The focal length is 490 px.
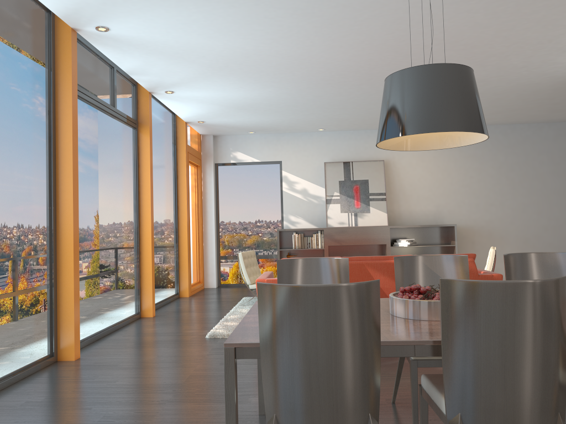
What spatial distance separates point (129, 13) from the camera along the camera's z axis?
4.41 metres

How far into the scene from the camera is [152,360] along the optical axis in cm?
449

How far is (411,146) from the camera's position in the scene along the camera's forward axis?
2.85 m

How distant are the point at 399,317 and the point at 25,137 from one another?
3.49 meters

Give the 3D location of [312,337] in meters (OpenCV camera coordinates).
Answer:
(0.11, 0.47, 1.78)

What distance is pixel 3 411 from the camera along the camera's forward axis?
3288 millimetres

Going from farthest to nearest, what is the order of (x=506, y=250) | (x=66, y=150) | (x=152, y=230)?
(x=506, y=250), (x=152, y=230), (x=66, y=150)

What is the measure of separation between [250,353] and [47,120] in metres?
3.57

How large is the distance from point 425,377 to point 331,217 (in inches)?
295

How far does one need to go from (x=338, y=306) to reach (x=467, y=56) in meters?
4.99

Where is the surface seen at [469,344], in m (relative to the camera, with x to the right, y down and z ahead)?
(0.68, 0.50, 1.79)

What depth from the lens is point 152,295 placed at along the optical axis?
676cm

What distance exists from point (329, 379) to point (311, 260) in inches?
62.0

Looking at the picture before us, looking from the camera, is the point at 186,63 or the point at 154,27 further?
the point at 186,63

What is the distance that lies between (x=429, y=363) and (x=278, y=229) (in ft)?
22.2

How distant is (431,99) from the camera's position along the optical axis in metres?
2.33

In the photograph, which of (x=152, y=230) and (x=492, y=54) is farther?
(x=152, y=230)

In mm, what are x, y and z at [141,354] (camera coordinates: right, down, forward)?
(-1359, 1411, 4698)

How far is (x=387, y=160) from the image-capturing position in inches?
394

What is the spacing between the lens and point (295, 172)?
10.1m

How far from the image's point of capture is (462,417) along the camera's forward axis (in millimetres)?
1841

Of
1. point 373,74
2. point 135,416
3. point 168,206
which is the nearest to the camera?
point 135,416

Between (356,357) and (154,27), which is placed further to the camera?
(154,27)
